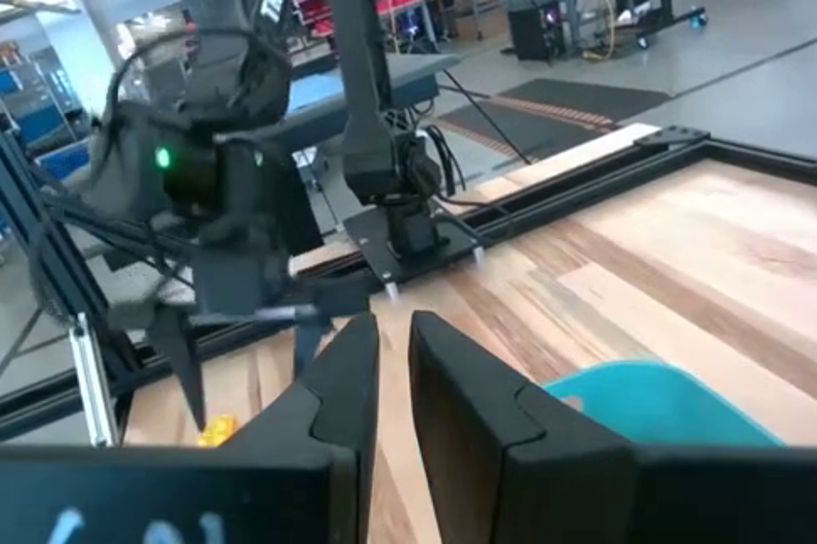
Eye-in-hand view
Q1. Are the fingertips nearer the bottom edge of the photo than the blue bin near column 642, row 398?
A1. No

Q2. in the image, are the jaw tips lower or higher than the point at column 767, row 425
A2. Higher

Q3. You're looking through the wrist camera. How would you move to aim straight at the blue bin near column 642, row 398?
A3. Right by 0.159 m / down by 0.133 m

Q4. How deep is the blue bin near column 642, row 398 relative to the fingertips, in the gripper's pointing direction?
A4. 0.159 m

